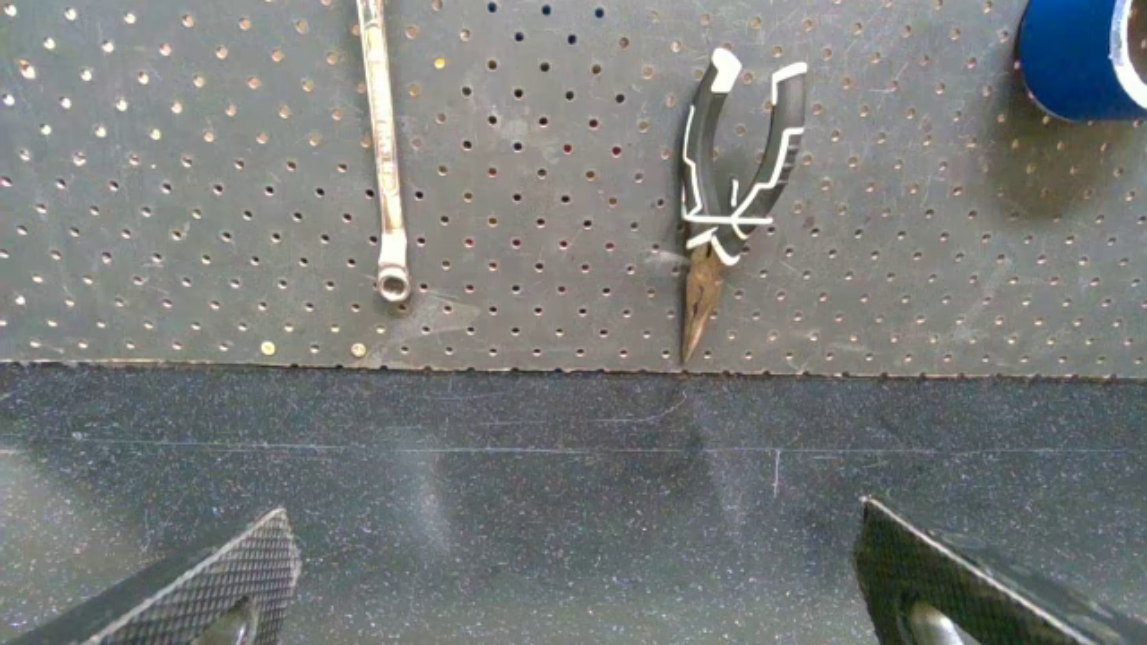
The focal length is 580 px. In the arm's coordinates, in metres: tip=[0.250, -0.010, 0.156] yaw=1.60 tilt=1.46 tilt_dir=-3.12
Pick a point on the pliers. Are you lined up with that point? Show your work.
Pliers: pixel (705, 137)
Going straight down, the gripper lands: below the image
Gap right in the image ≈ 0.057 m
Gap up in the image ≈ 0.242 m
Image right, in the arm's axes = (cos(yaw), sin(yaw)) = (cos(1.60), sin(1.60)) = (-0.029, 1.000)
Image up, in the arm's axes = (-sin(yaw), cos(yaw)) = (-1.000, -0.029)
Move = gap right × image right + gap up × image up = 0.057 × (-0.029, 1.000) + 0.242 × (-1.000, -0.029) = (-0.244, 0.050) m
Goal = tip + move = (0.250, -0.010) + (-0.244, 0.050) = (0.006, 0.040) m
Distance to move = √((-0.244)² + 0.050²) = 0.249 m
Lined up (within 0.02 m)? 0.249 ≥ 0.02, so no
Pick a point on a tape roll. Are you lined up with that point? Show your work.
Tape roll: pixel (1085, 54)
Going straight down, the gripper lands: below the image
Gap right in the image ≈ 0.224 m
Gap up in the image ≈ 0.246 m
Image right, in the arm's axes = (cos(yaw), sin(yaw)) = (cos(1.60), sin(1.60)) = (-0.029, 1.000)
Image up, in the arm's axes = (-sin(yaw), cos(yaw)) = (-1.000, -0.029)
Move = gap right × image right + gap up × image up = 0.224 × (-0.029, 1.000) + 0.246 × (-1.000, -0.029) = (-0.252, 0.217) m
Goal = tip + move = (0.250, -0.010) + (-0.252, 0.217) = (-0.002, 0.207) m
Distance to move = √((-0.252)² + 0.217²) = 0.333 m
Lined up (within 0.02 m)? 0.333 ≥ 0.02, so no
